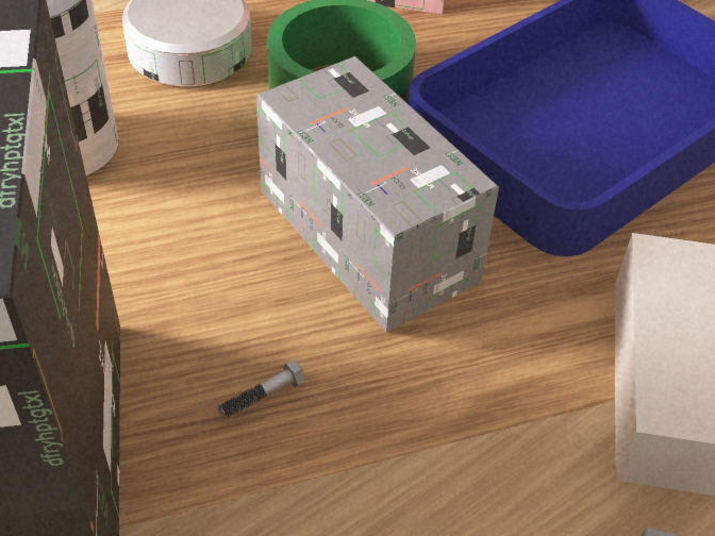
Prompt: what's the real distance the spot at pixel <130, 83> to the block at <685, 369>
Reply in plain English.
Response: My estimate is 16.1in.

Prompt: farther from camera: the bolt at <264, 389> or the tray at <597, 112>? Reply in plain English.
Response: The farther one is the tray.

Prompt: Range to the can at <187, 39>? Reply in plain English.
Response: It's about 26.2in away.

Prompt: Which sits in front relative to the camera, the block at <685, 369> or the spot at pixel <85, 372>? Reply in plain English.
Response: That's the spot at pixel <85, 372>.

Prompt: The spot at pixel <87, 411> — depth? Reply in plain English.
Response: The spot at pixel <87, 411> sits about 16.1in away.

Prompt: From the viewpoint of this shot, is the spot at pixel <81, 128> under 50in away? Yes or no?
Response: Yes.

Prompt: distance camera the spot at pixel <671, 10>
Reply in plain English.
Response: Roughly 28.0in.

